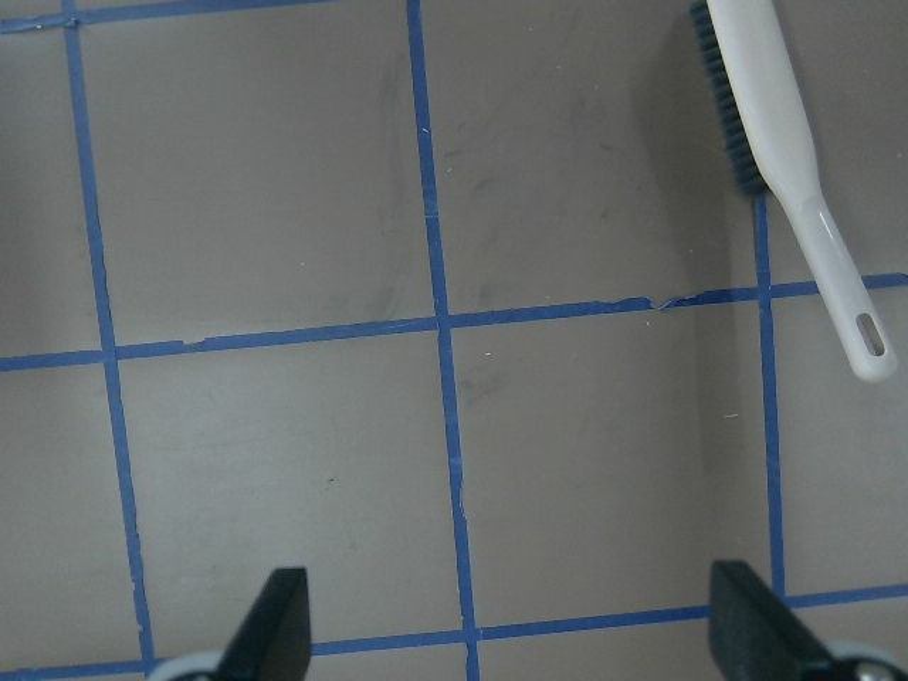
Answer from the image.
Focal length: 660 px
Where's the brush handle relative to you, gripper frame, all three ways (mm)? right: 239 millimeters / up: 39 millimeters / forward: 250 millimeters
